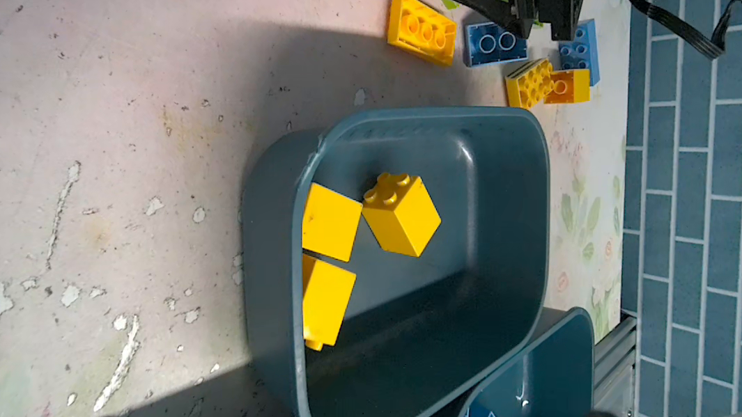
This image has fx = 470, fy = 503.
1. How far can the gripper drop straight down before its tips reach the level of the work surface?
16.1 centimetres
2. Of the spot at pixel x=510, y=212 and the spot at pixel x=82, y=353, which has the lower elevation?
the spot at pixel x=82, y=353
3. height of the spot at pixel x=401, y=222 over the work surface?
3.7 centimetres
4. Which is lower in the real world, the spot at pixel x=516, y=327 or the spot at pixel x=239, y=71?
the spot at pixel x=239, y=71
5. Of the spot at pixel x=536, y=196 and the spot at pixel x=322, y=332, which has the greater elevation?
the spot at pixel x=536, y=196
